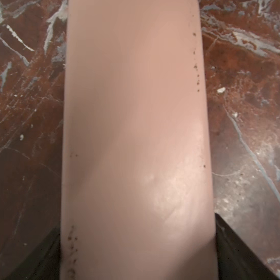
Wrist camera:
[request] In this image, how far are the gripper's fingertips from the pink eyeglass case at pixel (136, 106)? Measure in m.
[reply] 0.061 metres
